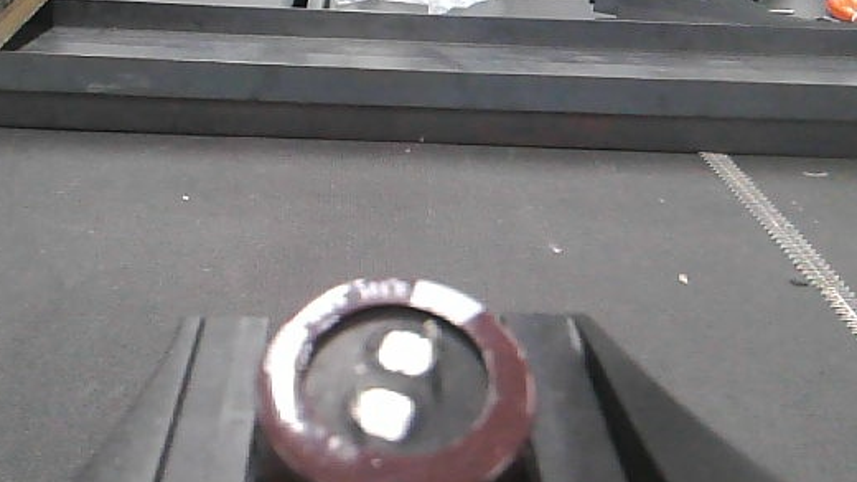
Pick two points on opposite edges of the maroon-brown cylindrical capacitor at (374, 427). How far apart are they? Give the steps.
Real span: about 2.7 cm
Endpoints: (261, 427), (529, 427)
Span in the image = 529 - 261 = 268 px
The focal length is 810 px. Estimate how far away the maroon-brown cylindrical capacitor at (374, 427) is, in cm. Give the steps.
Depth = focal length * real span / span in the image = 810 * 2.7 / 268 = 8.2 cm
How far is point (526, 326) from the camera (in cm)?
10.5
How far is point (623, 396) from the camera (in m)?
0.092
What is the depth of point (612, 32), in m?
1.065
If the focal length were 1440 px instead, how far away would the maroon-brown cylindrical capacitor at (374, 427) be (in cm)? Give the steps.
Depth = focal length * real span / span in the image = 1440 * 2.7 / 268 = 14.5 cm
